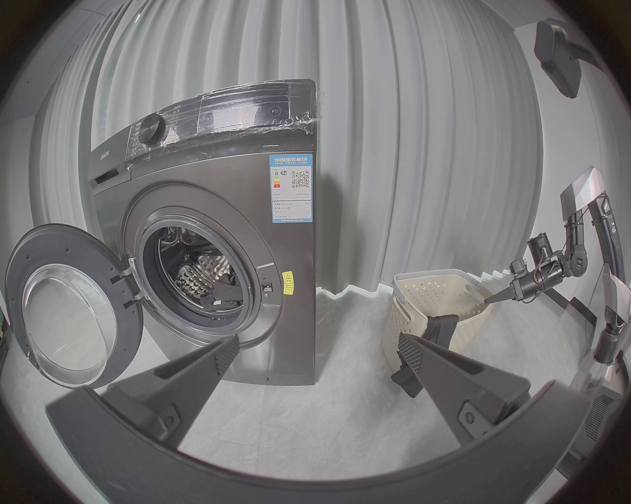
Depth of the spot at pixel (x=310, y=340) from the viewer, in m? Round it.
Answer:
It's roughly 0.40 metres from the lens.
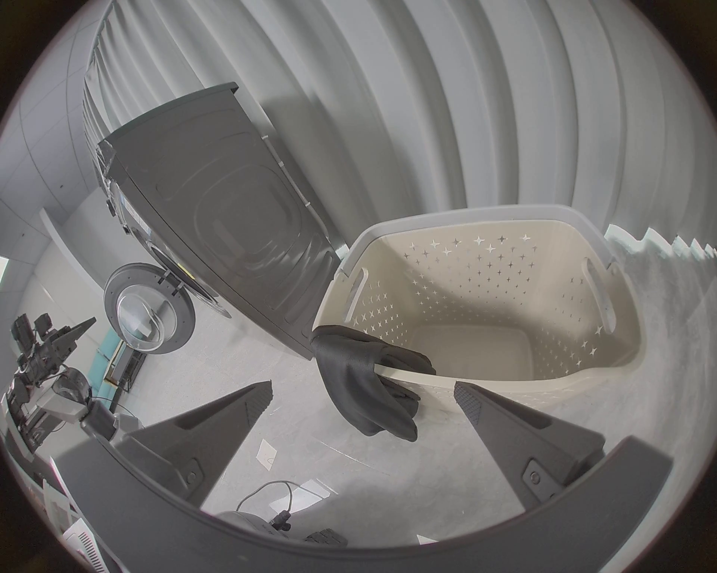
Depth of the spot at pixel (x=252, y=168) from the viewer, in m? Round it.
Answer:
It's roughly 0.43 metres from the lens.
